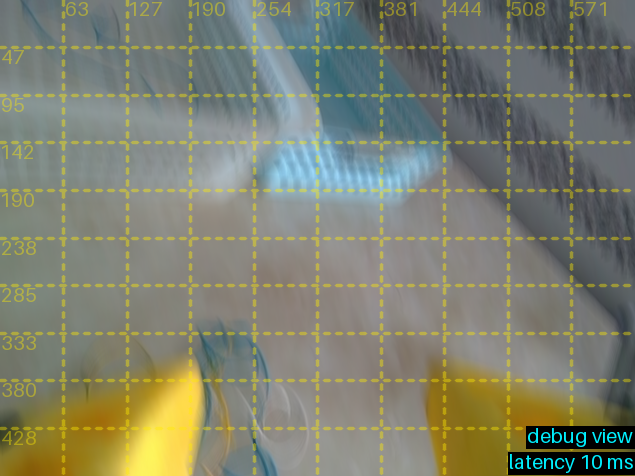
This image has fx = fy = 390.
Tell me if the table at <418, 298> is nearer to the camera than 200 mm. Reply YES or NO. NO
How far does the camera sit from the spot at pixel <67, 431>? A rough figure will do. 66 mm
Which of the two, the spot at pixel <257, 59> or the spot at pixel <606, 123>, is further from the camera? the spot at pixel <606, 123>
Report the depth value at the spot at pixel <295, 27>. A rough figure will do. 534 mm
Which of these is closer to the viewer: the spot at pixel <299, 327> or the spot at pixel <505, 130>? the spot at pixel <299, 327>
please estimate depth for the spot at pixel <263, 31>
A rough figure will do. 334 mm
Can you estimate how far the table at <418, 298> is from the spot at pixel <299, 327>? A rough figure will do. 140 mm
